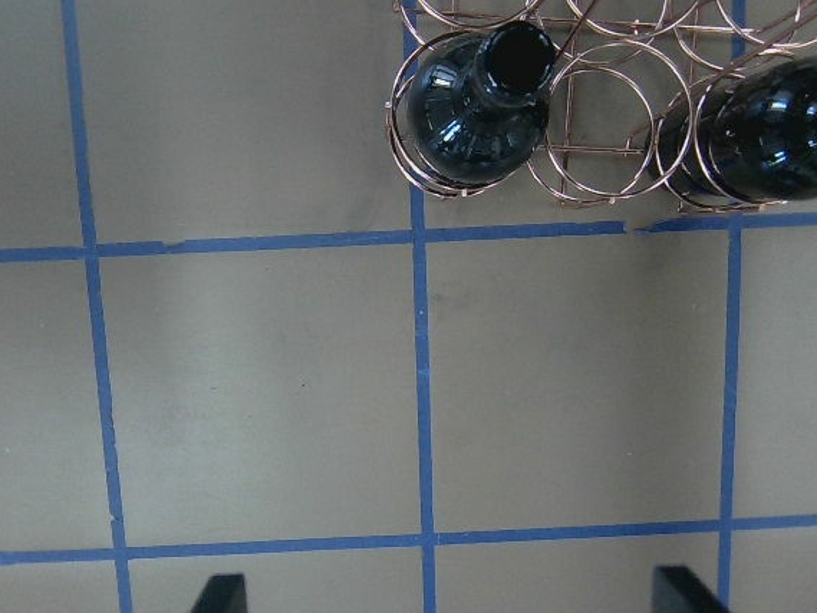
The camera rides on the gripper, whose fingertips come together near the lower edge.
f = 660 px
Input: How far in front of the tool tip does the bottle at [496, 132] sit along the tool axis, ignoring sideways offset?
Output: 15.9 cm
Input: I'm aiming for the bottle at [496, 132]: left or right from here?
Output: right
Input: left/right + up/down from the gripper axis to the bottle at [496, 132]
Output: right: 3.4 cm, up: 14.0 cm
